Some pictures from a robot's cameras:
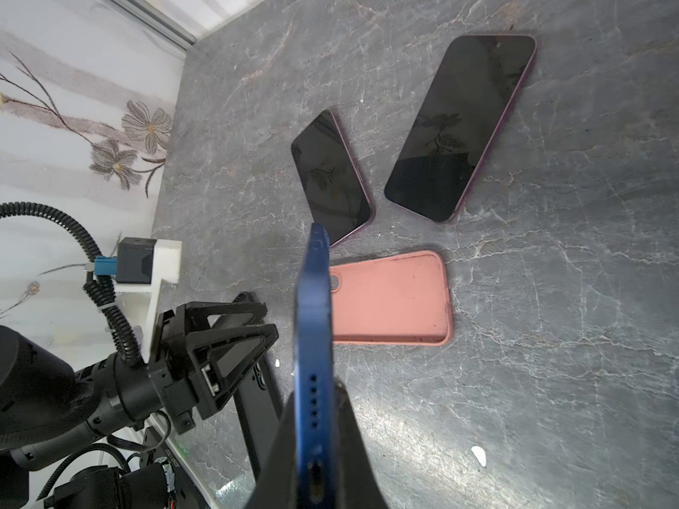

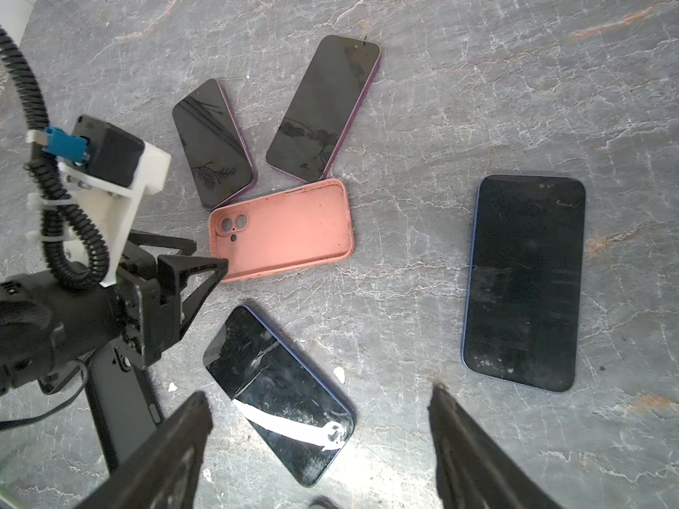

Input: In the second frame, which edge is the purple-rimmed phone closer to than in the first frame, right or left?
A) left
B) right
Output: A
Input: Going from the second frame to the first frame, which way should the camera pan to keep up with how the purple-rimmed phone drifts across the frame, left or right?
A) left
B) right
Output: B
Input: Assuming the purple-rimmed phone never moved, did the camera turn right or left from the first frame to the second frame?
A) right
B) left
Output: A
